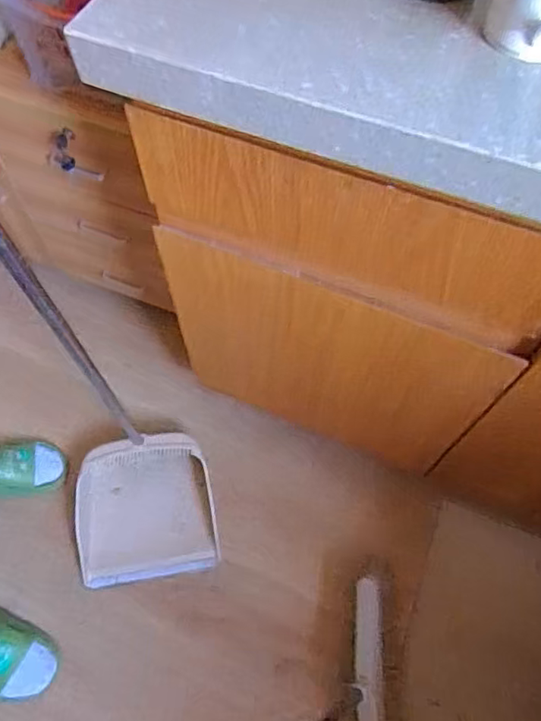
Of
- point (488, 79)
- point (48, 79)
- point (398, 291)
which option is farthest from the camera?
point (48, 79)

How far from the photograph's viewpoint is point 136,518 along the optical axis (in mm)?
1039

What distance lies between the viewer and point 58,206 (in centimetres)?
99.2

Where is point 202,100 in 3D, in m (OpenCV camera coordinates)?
(-0.053, -0.204, 0.421)

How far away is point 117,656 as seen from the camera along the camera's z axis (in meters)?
0.972

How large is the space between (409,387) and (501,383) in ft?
0.418

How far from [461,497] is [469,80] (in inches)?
32.55

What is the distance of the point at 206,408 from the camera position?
114.2cm

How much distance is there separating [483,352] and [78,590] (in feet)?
2.635

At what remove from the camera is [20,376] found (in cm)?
120.4

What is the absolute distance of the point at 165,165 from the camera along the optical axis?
561 millimetres

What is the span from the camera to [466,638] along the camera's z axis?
101.2 centimetres

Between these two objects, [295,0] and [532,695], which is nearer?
[295,0]

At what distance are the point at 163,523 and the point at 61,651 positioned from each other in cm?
25.5

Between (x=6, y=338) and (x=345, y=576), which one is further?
(x=6, y=338)

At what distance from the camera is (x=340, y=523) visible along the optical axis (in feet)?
3.418

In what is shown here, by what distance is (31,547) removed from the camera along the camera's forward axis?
101.0 centimetres

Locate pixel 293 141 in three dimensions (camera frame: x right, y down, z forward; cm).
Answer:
(1.7, -17.0, 41.9)

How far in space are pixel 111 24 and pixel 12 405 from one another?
0.938m

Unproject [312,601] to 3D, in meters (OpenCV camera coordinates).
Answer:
(0.070, 0.406, 0.983)

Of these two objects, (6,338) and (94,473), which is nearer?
(94,473)

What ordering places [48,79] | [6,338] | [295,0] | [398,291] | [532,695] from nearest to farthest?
[295,0], [398,291], [48,79], [532,695], [6,338]

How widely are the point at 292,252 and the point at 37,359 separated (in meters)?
0.816
